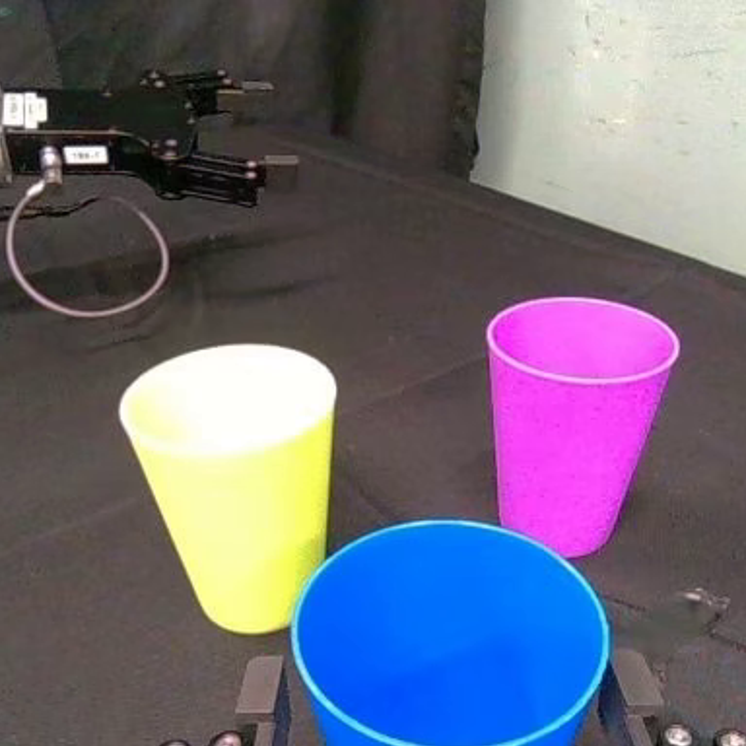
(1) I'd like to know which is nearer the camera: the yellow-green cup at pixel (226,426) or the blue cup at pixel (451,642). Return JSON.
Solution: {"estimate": "blue cup"}
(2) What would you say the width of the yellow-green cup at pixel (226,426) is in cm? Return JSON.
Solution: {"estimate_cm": 5.2}
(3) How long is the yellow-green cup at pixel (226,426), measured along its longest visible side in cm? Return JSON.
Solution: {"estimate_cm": 9.4}
